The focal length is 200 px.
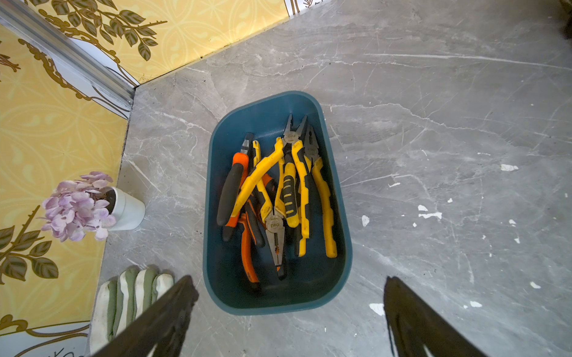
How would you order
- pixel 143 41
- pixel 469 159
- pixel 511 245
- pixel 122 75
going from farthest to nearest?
pixel 122 75, pixel 143 41, pixel 469 159, pixel 511 245

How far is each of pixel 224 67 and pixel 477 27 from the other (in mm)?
445

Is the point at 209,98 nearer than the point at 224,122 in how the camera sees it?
No

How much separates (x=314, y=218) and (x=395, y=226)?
0.10 metres

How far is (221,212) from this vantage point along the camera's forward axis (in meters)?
0.23

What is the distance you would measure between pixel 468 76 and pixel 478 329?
11.19 inches

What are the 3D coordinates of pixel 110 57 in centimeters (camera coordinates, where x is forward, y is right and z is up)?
(47.9, -41.9, 27.1)

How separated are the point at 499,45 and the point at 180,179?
0.53m

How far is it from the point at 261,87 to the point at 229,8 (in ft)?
0.66

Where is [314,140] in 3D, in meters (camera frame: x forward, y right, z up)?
(0.298, 0.042, 0.052)

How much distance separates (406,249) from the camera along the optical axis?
23.6 cm

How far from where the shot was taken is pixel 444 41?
0.998 ft

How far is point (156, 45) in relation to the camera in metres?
0.47

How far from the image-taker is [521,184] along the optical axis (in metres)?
0.22

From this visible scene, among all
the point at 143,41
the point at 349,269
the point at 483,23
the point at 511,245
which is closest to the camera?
the point at 349,269

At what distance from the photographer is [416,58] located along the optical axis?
0.31 metres

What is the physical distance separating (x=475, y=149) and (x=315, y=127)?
0.20 metres

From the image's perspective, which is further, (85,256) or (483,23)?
(85,256)

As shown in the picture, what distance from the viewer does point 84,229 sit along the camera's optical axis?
0.963 feet

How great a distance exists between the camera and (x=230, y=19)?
44.8cm

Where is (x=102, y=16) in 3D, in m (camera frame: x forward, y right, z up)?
(0.409, -0.378, 0.311)

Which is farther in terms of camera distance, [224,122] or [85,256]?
[85,256]

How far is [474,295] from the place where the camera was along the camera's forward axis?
0.678ft
